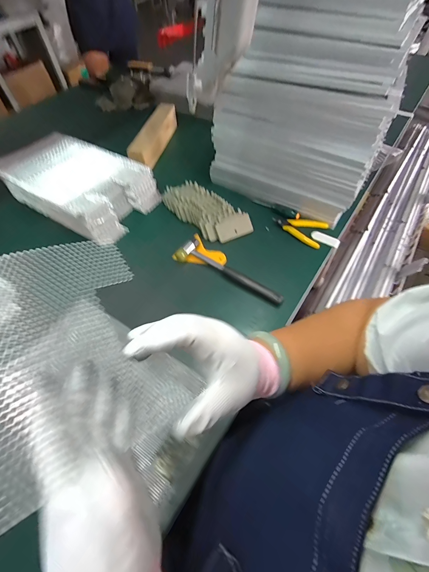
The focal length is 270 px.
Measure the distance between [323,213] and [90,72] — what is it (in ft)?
5.65

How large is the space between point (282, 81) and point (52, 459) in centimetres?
60.9

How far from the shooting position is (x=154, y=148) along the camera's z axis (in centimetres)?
77.2

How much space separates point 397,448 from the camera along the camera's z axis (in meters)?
0.17

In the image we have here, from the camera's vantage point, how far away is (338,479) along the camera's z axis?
0.603 feet

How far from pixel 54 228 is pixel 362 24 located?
702mm

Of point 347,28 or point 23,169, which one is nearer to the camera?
point 347,28

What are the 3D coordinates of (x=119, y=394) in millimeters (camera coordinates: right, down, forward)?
(-84, 96, 242)

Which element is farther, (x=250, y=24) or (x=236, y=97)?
(x=236, y=97)

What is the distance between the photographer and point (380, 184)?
0.91 meters

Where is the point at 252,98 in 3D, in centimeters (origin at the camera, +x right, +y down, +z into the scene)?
(7.3, -36.5, 53.5)

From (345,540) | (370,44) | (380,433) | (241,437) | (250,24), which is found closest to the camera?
(345,540)

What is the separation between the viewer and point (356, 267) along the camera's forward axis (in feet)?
2.62

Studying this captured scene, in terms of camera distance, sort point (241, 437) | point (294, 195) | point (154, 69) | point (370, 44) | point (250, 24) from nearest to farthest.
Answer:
point (250, 24) < point (241, 437) < point (370, 44) < point (294, 195) < point (154, 69)

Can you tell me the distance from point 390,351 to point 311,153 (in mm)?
436

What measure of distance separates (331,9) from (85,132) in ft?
2.63

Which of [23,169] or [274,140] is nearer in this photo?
[274,140]

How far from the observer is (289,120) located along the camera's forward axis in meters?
0.53

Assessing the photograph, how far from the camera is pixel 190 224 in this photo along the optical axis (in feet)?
2.14

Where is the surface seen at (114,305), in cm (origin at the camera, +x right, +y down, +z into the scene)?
(-20.4, 4.0, 55.8)

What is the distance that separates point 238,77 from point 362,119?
239 mm

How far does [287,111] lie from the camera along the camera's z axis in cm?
51.7

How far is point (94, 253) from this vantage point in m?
0.29
